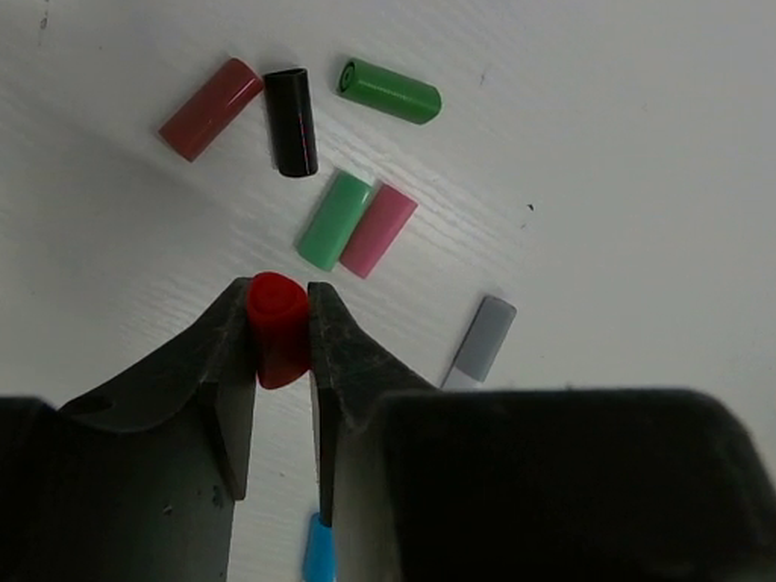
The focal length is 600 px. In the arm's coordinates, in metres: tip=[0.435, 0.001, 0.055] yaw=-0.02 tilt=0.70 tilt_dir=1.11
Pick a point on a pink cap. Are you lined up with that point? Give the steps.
Pink cap: at (390, 209)
Going straight down, the gripper lands at: (246, 249)
Error right in the image: about 0.047 m
Error up in the image: about 0.009 m
Image right, in the arm's axes = (cos(yaw), sin(yaw)) = (cos(-0.02), sin(-0.02)) = (1.000, -0.020)
Image up, in the arm's axes = (-sin(yaw), cos(yaw)) = (0.020, 1.000)
Move = error right * image right + error up * image up = 0.047 * (1.000, -0.020) + 0.009 * (0.020, 1.000) = (0.047, 0.008) m
Goal = tip + move = (0.435, 0.001) + (0.047, 0.008) = (0.482, 0.009) m
Distance to move = sqrt(0.047^2 + 0.008^2) = 0.048 m
Lined up (within 0.02 m)? 0.048 >= 0.02, so no
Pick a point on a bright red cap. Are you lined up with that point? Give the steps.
Bright red cap: at (276, 300)
Going straight down, the gripper lands at: (246, 249)
Error right in the image: about -0.009 m (as if seen from straight overhead; perspective puts the point's pixel right of the landing spot)
Error up in the image: about 0.009 m (as if seen from straight overhead; perspective puts the point's pixel below the landing spot)
Image right, in the arm's axes = (cos(yaw), sin(yaw)) = (cos(-0.02), sin(-0.02)) = (1.000, -0.020)
Image up, in the arm's axes = (-sin(yaw), cos(yaw)) = (0.020, 1.000)
Move = error right * image right + error up * image up = -0.009 * (1.000, -0.020) + 0.009 * (0.020, 1.000) = (-0.009, 0.009) m
Goal = tip + move = (0.435, 0.001) + (-0.009, 0.009) = (0.426, 0.010) m
Distance to move = sqrt((-0.009)^2 + 0.009^2) = 0.013 m
Lined up (within 0.02 m)? 0.013 < 0.02, so yes
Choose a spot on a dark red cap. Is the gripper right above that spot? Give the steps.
Dark red cap: at (232, 88)
Going straight down, the gripper lands at: (246, 249)
Error right in the image: about -0.004 m
Error up in the image: about 0.049 m
Image right, in the arm's axes = (cos(yaw), sin(yaw)) = (cos(-0.02), sin(-0.02)) = (1.000, -0.020)
Image up, in the arm's axes = (-sin(yaw), cos(yaw)) = (0.020, 1.000)
Move = error right * image right + error up * image up = -0.004 * (1.000, -0.020) + 0.049 * (0.020, 1.000) = (-0.003, 0.049) m
Goal = tip + move = (0.435, 0.001) + (-0.003, 0.049) = (0.432, 0.050) m
Distance to move = sqrt((-0.003)^2 + 0.049^2) = 0.049 m
Lined up (within 0.02 m)? 0.049 >= 0.02, so no
